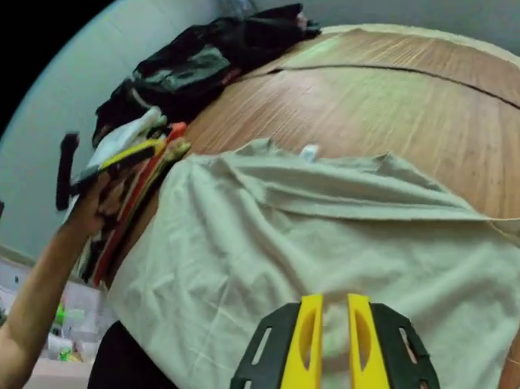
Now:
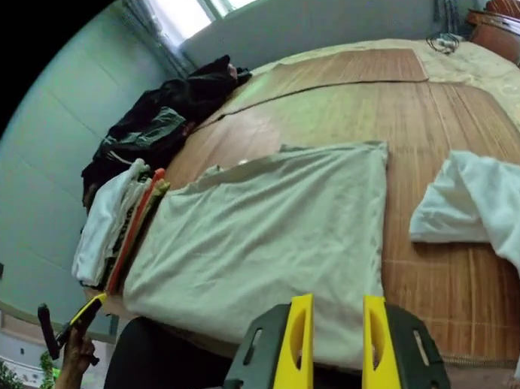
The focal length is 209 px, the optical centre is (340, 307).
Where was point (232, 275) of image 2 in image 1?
hidden
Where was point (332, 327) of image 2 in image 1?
out of view
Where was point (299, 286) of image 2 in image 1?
out of view
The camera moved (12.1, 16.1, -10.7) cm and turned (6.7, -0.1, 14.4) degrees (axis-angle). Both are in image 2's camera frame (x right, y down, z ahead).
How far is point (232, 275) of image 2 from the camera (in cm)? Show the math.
In image 1: hidden, so can't triangulate
Estimated depth: about 31.7 cm
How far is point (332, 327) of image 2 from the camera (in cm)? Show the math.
In image 1: out of view, so can't triangulate
Estimated depth: about 25.1 cm
